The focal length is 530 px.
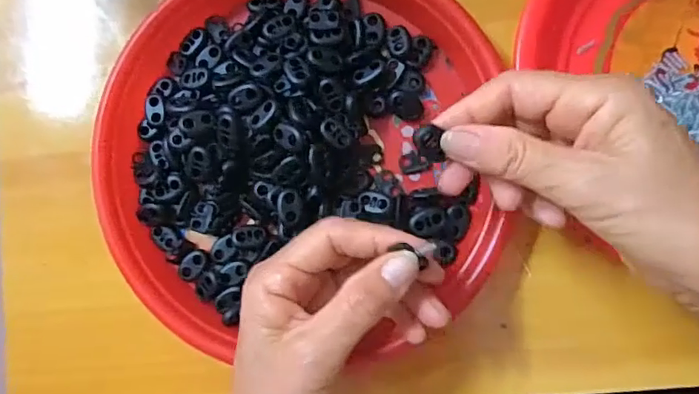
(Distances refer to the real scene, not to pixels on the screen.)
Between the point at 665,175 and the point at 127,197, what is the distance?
0.27 meters

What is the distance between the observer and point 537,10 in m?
0.30

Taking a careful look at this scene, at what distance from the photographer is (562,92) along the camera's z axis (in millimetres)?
223

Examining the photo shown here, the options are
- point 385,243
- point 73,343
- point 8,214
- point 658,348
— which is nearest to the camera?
point 385,243

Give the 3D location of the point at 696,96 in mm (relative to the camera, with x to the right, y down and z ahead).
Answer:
(189, -56, 306)

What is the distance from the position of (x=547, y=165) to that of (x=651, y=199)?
37mm

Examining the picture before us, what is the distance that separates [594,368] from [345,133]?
7.42 inches

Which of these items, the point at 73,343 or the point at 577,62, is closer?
the point at 577,62

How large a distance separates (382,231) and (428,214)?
67mm

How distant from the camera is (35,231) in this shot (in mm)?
350

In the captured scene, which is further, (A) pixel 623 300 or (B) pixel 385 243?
(A) pixel 623 300

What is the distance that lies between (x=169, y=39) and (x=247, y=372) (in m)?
0.20

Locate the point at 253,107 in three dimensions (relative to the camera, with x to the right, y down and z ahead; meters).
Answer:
(-0.055, -0.051, 0.296)

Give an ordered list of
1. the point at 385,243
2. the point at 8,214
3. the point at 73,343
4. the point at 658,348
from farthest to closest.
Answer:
the point at 73,343, the point at 8,214, the point at 658,348, the point at 385,243

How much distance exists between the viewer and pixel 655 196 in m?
0.20

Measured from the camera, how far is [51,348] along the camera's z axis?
0.36 m

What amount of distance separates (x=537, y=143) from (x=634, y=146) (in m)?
0.03

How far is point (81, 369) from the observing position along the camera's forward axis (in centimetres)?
37.3

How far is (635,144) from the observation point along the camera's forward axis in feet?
0.68

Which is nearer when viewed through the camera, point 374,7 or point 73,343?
point 374,7

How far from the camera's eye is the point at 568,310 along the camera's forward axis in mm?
315

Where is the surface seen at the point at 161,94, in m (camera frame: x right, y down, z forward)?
(-0.116, -0.063, 0.318)

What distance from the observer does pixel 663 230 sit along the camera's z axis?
7.89 inches
